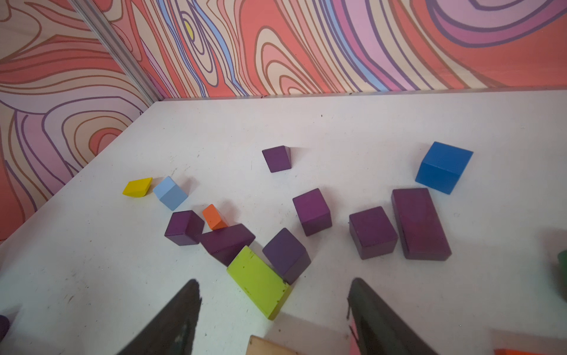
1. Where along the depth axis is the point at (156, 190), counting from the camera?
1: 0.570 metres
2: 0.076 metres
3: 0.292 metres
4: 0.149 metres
3
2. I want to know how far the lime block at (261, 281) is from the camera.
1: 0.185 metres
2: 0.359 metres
1
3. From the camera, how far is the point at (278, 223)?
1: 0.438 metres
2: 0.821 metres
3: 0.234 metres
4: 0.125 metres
3
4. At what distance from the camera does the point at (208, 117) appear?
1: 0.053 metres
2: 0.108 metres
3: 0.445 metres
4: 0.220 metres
3
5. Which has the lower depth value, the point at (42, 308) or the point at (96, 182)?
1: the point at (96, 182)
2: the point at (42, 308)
2
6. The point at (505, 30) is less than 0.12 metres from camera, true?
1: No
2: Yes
1
